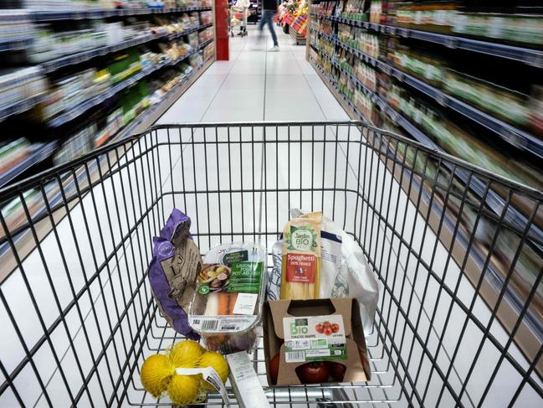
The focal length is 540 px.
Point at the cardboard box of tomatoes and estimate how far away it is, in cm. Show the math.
Position in the image: (315, 342)
Opposite edges: (263, 335), (366, 348)
Size in the image = √((366 - 263)² + (348 - 335)²) = 104 px
Actual size ≈ 20.3 cm
Distance from the camera = focal length · actual size / size in the image = 540 · 20.3 / 104 = 105.4 cm
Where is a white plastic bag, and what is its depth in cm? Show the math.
Position in the image: (335, 271)
Opposite edges: (280, 240), (377, 297)
Size in the image = √((377 - 280)² + (297 - 240)²) = 113 px
Actual size ≈ 24.7 cm
Distance from the camera = focal length · actual size / size in the image = 540 · 24.7 / 113 = 118.0 cm
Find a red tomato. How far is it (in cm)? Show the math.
Position in the image: (314, 372)
Opposite edges: (297, 374), (329, 370)
Size in the image = √((329 - 297)² + (374 - 370)²) = 32 px
Actual size ≈ 6.1 cm
Distance from the camera = focal length · actual size / size in the image = 540 · 6.1 / 32 = 102.9 cm
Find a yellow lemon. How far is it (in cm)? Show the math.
Position in the image: (156, 374)
Opposite edges: (152, 395), (160, 354)
Size in the image = √((160 - 152)² + (395 - 354)²) = 42 px
Actual size ≈ 7.5 cm
Distance from the camera = focal length · actual size / size in the image = 540 · 7.5 / 42 = 96.4 cm
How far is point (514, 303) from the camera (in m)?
1.500
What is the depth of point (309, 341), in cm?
104.3
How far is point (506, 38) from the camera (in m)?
1.574
